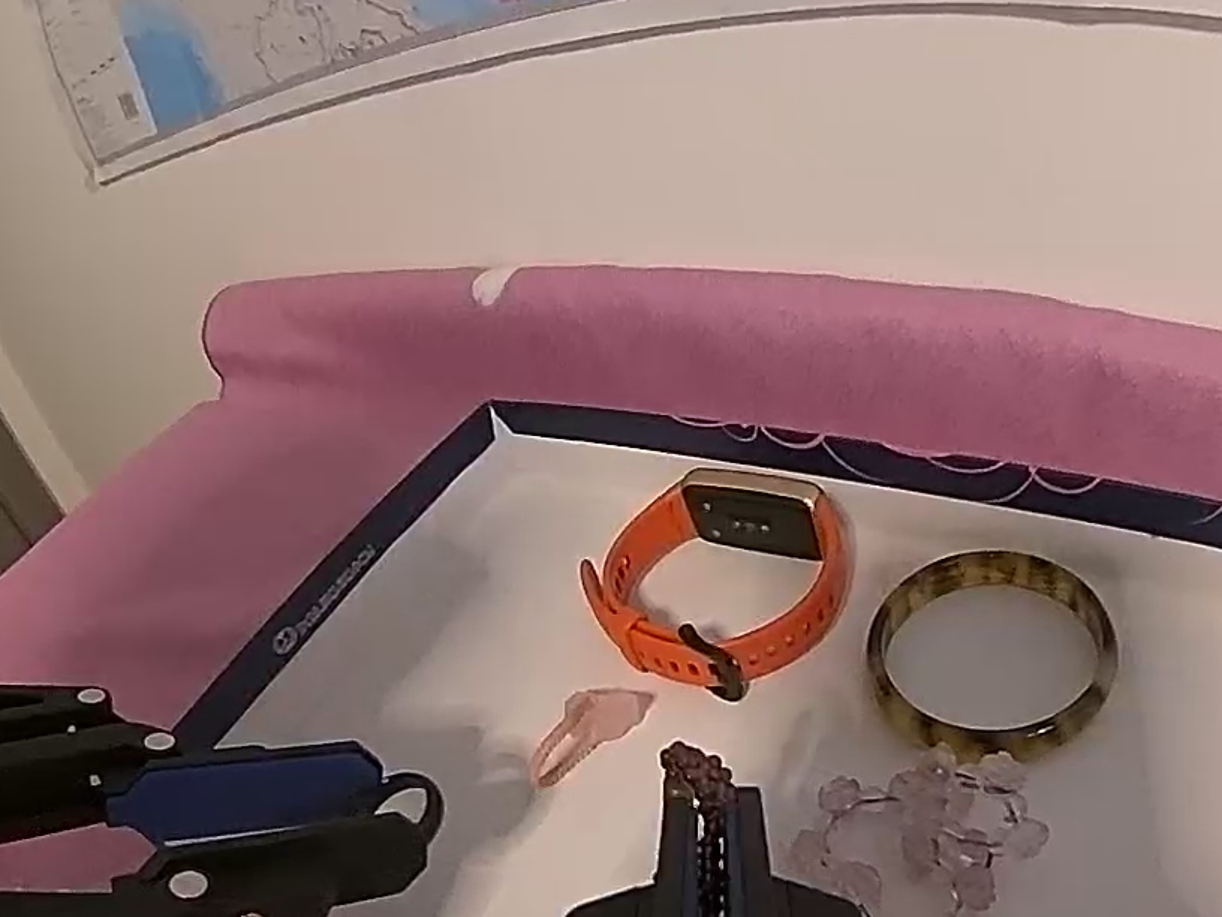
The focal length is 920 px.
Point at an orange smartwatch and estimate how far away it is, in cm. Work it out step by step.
Pixel: (734, 511)
Edge pixels: (625, 657), (829, 499)
Size in pixels = sqrt((829 - 625)^2 + (657 - 499)^2) = 258 px
Actual size: about 6.7 cm
Depth = focal length * actual size / size in pixels = 920 * 6.7 / 258 = 23.9 cm
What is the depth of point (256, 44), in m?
0.368
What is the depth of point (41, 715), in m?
0.162
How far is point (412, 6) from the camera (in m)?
0.310
